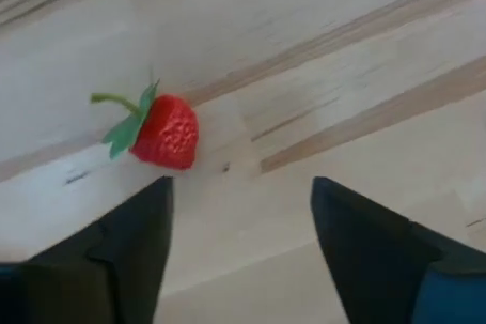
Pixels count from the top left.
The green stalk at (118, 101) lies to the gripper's left.
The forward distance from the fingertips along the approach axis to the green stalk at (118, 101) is 5 cm.
